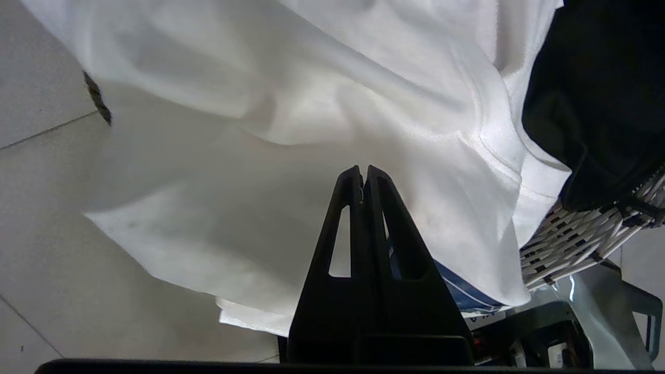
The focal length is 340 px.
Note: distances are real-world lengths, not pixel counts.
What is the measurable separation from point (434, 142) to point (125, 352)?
805 millimetres

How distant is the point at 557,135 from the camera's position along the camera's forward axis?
269 mm

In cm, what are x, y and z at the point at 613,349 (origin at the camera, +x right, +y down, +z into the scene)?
(43.9, 24.2, 52.0)

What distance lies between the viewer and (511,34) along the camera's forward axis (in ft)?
0.540

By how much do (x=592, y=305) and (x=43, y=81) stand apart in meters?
0.850

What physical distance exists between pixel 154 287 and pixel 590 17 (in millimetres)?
727

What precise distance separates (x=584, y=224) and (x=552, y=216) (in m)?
0.029

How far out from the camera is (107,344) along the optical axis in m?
0.693

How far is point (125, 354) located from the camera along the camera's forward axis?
0.708 meters

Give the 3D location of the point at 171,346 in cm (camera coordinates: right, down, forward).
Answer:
(-33.3, 32.6, 71.8)

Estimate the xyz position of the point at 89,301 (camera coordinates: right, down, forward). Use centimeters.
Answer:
(-45.4, 20.6, 64.5)

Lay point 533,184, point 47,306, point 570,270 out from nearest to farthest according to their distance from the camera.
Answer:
1. point 533,184
2. point 570,270
3. point 47,306

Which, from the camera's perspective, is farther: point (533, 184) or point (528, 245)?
point (528, 245)

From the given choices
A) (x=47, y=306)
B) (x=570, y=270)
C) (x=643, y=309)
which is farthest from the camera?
(x=47, y=306)

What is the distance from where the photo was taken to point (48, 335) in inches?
26.21

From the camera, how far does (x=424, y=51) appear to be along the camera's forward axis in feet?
0.493

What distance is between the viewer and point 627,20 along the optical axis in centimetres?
23.7

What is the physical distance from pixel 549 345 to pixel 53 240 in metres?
0.804

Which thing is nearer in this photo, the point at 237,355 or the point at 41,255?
the point at 41,255

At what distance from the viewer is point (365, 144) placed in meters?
0.155

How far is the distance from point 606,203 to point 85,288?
2.583 ft

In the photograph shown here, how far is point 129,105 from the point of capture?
0.154 metres
